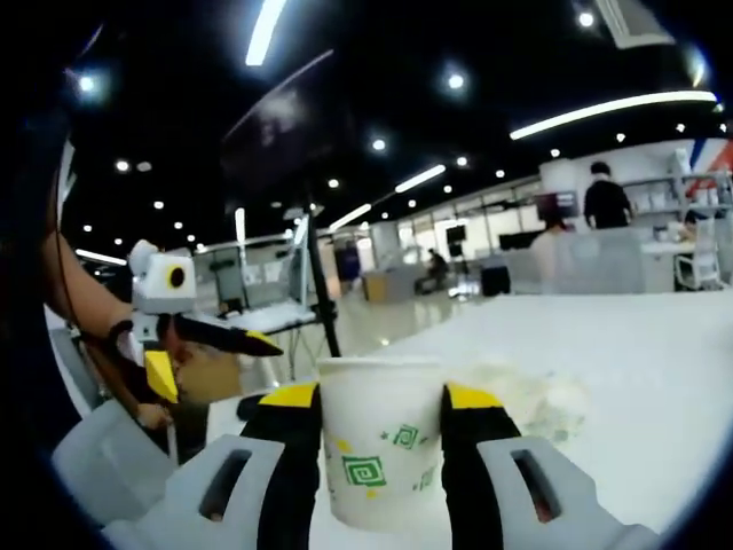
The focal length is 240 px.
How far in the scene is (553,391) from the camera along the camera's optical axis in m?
0.195

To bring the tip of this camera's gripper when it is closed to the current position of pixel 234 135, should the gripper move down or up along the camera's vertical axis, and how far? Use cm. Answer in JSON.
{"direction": "up", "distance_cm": 58.6}

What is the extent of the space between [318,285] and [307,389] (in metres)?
0.658

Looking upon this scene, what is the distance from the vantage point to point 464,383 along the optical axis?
288mm

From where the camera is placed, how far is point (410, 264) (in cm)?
574.1

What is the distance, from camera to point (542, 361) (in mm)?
397

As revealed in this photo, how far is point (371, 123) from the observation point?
2750mm

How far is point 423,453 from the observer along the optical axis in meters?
0.088

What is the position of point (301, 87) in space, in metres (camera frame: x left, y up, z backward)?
(0.215, 0.537, -0.500)

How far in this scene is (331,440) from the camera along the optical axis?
9.0 centimetres

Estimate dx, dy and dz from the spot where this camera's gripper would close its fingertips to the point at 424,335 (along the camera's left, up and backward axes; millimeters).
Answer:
(-134, -123, -616)

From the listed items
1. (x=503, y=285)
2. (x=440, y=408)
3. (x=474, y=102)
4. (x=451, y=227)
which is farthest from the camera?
(x=451, y=227)

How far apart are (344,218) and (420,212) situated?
1.978 m

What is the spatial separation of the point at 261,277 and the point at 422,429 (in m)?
6.507

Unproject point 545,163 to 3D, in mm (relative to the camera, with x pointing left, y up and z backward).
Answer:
(-3451, 2382, -3708)

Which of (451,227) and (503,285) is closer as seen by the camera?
(503,285)

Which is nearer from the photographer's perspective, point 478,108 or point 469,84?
point 469,84

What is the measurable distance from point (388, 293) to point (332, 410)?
541.0 cm

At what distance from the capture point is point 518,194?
187.22 inches

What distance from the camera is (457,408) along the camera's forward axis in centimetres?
8.3

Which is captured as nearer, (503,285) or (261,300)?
(503,285)

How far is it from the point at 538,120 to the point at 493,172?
6.678 feet

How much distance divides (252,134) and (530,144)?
15.349ft

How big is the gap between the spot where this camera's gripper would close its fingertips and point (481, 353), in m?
0.475

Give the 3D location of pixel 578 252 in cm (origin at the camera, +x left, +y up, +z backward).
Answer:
(-84.0, 10.9, -75.6)

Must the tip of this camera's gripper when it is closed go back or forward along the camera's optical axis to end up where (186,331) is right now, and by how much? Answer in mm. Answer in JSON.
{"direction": "forward", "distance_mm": 77}

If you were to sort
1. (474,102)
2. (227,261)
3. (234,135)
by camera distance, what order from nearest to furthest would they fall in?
(234,135) < (474,102) < (227,261)
